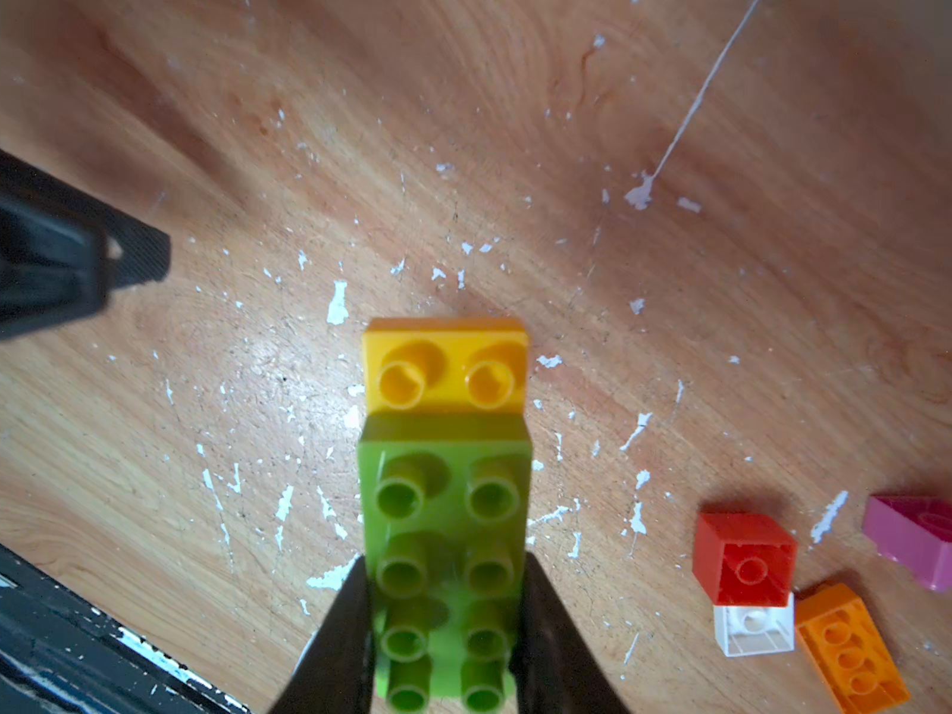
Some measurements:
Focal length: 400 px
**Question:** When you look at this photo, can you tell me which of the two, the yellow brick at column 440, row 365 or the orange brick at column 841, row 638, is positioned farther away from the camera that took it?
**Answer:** The orange brick.

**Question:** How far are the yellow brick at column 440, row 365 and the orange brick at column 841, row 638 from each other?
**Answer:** 262 mm.

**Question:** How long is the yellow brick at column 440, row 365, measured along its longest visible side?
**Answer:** 31 mm.

